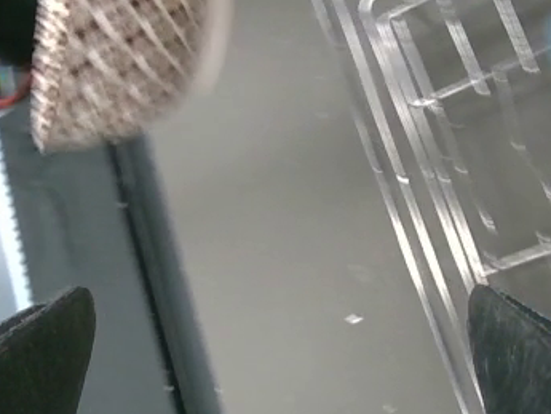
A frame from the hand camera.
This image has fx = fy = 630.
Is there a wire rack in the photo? Yes, there is a metal wire rack on the right side.
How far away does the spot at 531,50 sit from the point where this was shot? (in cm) 38.0
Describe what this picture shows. A gripper's two dark fingers reach over a grey surface with a metal wire rack on the right and a blurry beige and brown patterned object at the upper left.
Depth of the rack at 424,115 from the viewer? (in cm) 40.8
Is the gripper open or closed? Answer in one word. Open
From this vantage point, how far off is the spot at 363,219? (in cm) 42.1
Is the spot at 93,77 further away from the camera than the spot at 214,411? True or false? False.
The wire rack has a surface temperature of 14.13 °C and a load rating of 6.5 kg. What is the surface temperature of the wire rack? The surface temperature of the wire rack is 14.13 °C.
